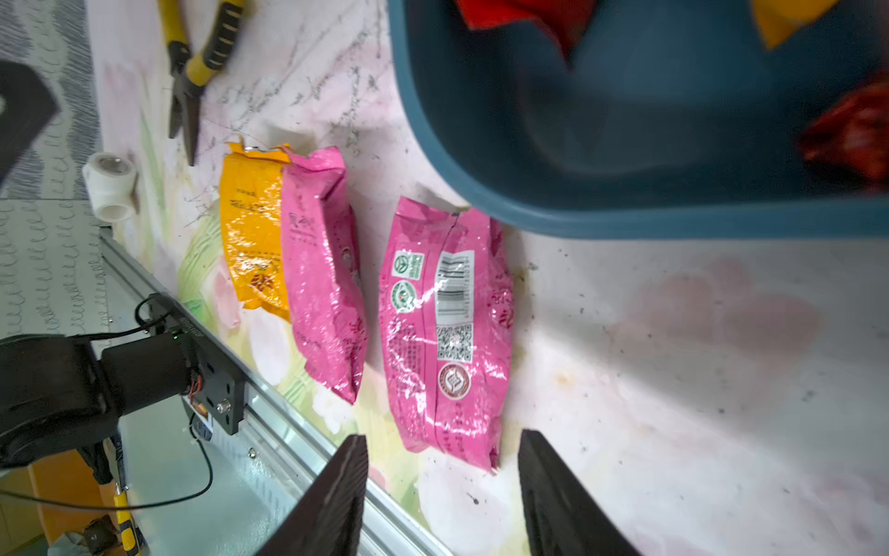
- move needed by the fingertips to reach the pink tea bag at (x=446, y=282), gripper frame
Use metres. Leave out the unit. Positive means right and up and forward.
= [0.002, 0.024, 0.055]
